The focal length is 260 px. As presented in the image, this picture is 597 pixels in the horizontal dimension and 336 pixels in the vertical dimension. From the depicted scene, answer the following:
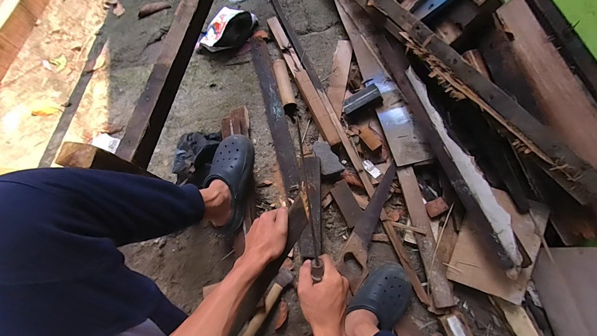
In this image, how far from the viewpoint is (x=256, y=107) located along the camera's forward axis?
932 millimetres

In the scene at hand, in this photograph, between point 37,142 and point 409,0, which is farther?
point 37,142

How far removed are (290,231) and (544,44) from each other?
79.0 cm

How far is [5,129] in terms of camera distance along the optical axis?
3.195 feet

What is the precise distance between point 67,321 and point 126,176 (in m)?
0.190

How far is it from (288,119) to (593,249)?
0.850m

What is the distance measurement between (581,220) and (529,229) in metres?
0.097

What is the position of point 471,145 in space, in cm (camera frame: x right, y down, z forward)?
(49.8, -6.3, 75.8)

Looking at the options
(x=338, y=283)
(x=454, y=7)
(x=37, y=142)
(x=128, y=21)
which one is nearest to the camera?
(x=338, y=283)

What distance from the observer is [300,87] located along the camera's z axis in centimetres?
88.1

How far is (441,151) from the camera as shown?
2.340 ft

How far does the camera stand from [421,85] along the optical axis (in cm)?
75.0

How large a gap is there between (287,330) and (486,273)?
0.545m

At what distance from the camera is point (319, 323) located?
0.389 meters

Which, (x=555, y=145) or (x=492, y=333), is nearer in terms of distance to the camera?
(x=555, y=145)

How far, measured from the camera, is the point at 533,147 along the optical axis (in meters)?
0.594

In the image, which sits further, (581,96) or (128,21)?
(128,21)

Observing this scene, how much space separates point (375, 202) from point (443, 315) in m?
0.331

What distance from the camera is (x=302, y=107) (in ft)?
3.041

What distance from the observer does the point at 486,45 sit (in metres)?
0.730

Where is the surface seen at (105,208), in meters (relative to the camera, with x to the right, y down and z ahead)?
(-0.251, 0.053, 0.342)

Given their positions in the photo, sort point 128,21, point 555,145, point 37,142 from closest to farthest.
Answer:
point 555,145, point 37,142, point 128,21

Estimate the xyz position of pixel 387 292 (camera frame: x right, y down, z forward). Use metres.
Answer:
(0.228, 0.321, 0.676)
